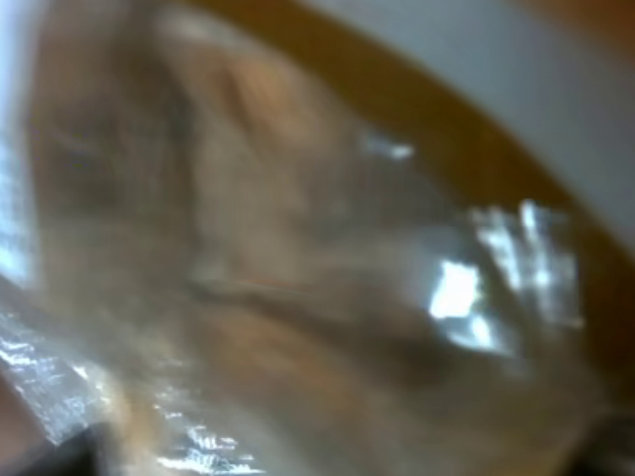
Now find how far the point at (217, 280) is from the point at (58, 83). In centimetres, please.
about 5.2 cm

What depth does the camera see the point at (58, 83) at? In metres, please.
about 0.110 m

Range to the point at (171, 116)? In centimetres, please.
about 9.8 cm

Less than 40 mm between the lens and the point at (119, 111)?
no

